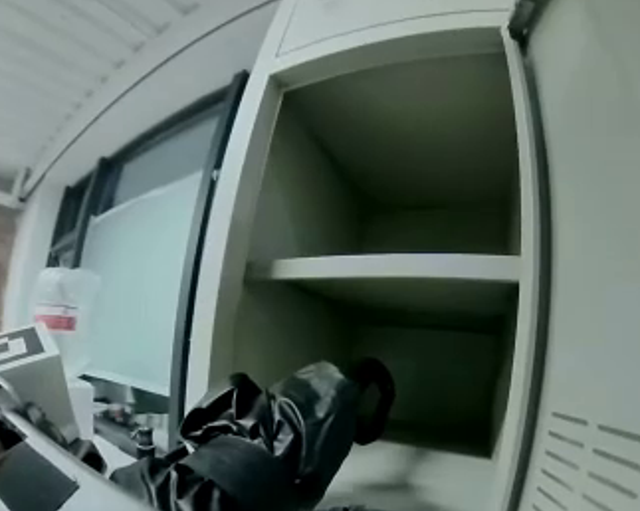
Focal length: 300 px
Which one is closer up, point (325,337) or point (155,311)?
Point (325,337)

Depth of point (468,335) from the viewer?
49.9 cm

In this picture, how far from the camera is point (585,280)?
11.9 cm

Is point (539,107) out past 30 cm from the camera?
No

Estimate how far point (333,438) lies from point (468,335) in the physical scene.
44.5 cm

closest to cam between point (169,203) and point (333,438)?
Point (333,438)

